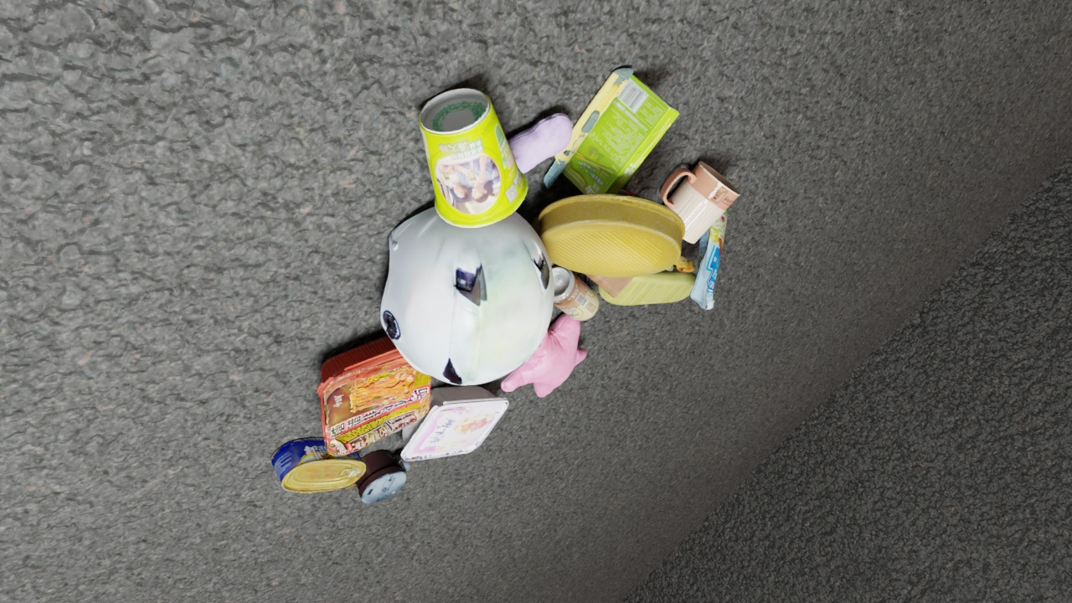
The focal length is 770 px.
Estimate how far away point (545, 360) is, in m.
1.283
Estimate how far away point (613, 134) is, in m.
0.984
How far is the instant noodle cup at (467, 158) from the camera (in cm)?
85.3
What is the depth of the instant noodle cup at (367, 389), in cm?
107.8
